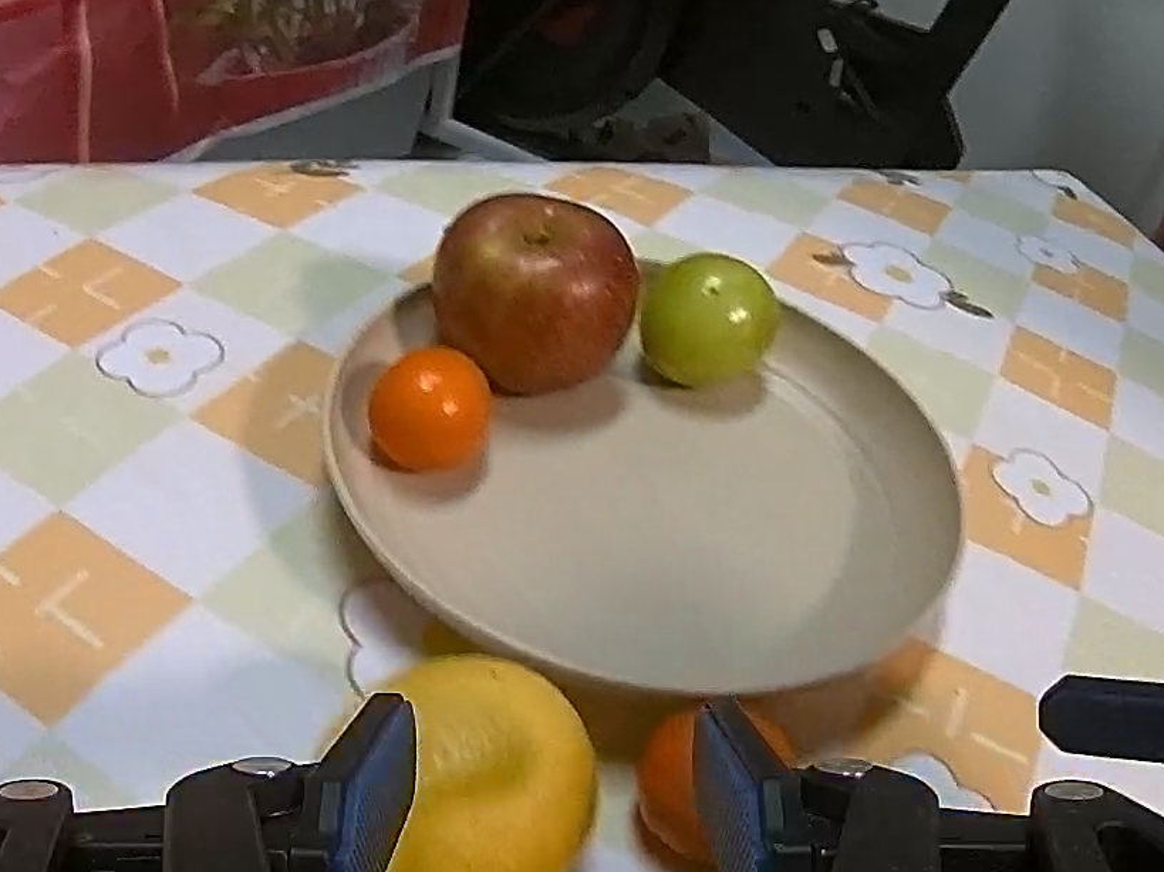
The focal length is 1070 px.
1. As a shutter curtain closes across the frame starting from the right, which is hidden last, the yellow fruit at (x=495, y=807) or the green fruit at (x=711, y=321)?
The yellow fruit
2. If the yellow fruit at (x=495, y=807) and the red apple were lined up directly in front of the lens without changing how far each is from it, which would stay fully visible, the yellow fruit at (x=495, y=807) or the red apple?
The yellow fruit
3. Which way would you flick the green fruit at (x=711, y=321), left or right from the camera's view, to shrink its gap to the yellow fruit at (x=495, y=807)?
Left
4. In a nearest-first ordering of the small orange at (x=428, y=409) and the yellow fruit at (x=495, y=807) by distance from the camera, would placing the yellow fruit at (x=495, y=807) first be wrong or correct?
Correct
